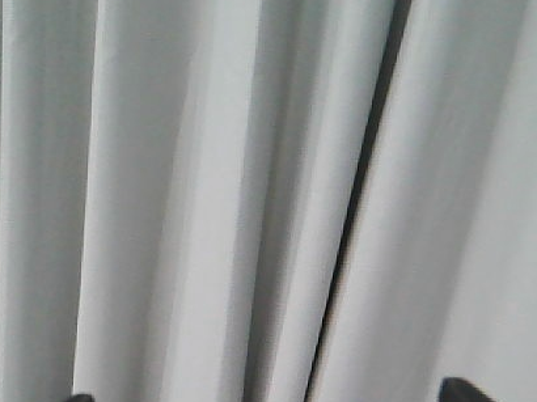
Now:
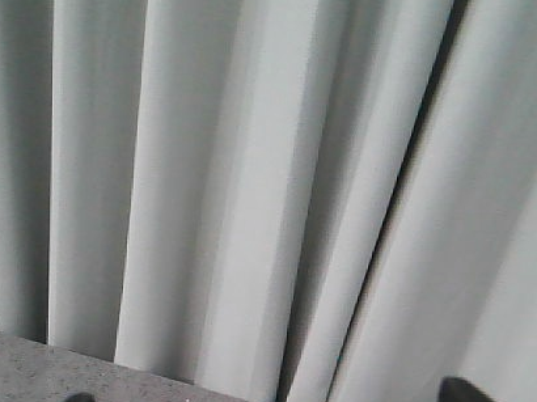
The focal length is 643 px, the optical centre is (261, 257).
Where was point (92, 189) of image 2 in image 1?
[39, 302]
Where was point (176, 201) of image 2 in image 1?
[123, 309]
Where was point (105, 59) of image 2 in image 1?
[52, 179]
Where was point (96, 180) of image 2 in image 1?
[43, 293]
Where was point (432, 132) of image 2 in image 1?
[360, 234]
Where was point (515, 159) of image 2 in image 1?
[437, 254]
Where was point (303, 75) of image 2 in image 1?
[238, 187]
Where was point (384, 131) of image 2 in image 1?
[316, 235]
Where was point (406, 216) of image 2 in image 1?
[344, 312]
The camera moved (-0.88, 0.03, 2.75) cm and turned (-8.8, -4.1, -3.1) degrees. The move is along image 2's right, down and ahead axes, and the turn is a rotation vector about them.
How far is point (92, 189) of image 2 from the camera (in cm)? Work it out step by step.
In image 1: (39, 302)
Lens distortion: small
Corrected for the turn = (39, 302) rotated by (8.8, 4.1, 3.1) degrees = (90, 193)
Parallax in y = 193 - 189 = 4 px, too small to triangulate
Depth by eye ≈ 67.2 cm
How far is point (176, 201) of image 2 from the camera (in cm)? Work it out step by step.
In image 1: (123, 309)
Lens distortion: small
Corrected for the turn = (123, 309) rotated by (8.8, 4.1, 3.1) degrees = (171, 204)
Parallax in x = 171 - 176 = -5 px, too small to triangulate
Depth by eye ≈ 64.5 cm
